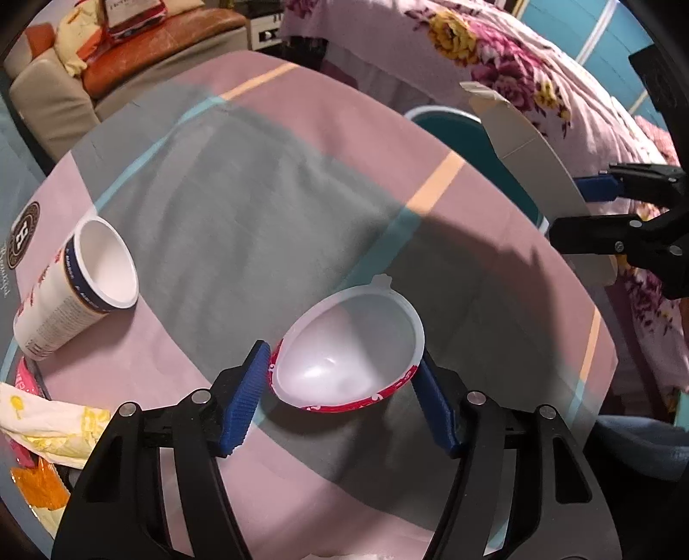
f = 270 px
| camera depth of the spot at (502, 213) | 18 centimeters. |
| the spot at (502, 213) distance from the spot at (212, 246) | 22 centimeters. |
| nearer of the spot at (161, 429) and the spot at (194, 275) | The spot at (161, 429). |
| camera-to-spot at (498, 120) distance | 8 centimeters. |
